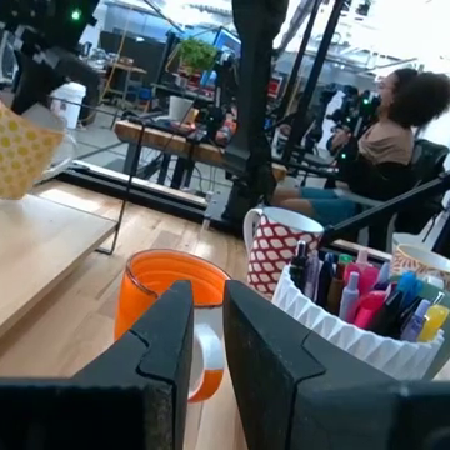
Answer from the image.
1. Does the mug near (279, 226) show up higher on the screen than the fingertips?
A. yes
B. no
A.
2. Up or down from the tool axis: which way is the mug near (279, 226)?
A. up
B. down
B.
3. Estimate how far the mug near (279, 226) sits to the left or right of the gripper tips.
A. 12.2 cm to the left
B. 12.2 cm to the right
B.
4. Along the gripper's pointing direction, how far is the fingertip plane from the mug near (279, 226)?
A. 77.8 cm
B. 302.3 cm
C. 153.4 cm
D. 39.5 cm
D.
